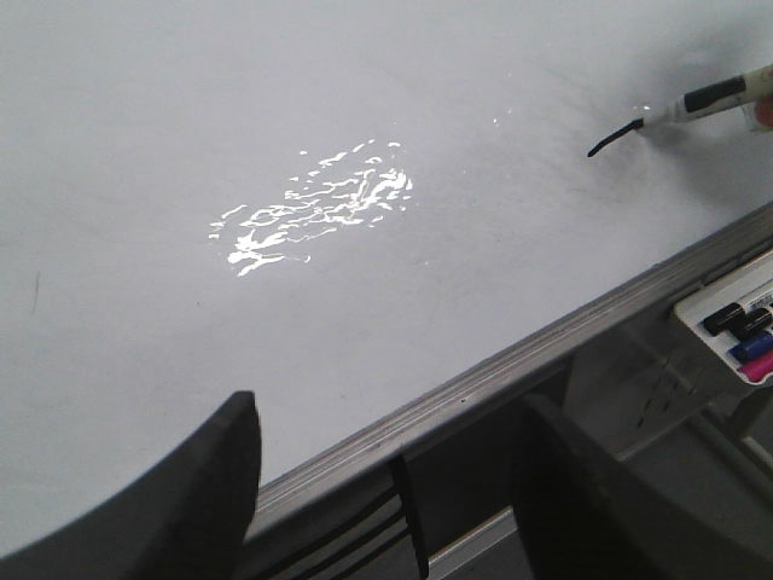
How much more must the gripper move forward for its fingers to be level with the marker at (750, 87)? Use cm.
20.4 centimetres.

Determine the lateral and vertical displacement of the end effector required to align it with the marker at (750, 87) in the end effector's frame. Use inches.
Right by 7.1 inches, up by 2.0 inches.

